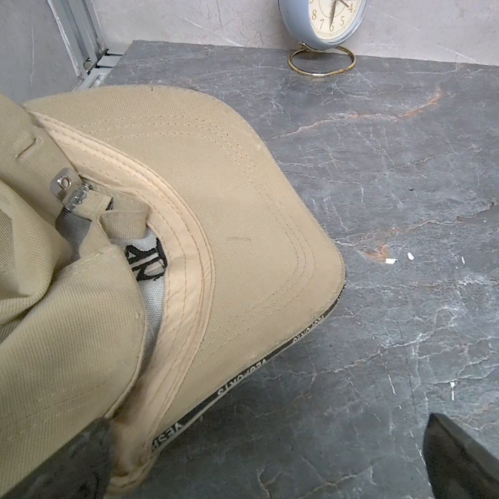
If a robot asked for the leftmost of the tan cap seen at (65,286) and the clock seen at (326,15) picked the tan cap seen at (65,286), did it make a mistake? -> No.
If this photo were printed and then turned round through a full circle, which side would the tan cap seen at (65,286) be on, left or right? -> Left.
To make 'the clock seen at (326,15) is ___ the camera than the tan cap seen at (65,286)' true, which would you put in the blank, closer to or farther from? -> Farther from.
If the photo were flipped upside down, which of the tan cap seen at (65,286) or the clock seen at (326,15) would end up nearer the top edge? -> The tan cap.
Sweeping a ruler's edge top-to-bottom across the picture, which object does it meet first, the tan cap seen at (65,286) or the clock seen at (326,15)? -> The clock.
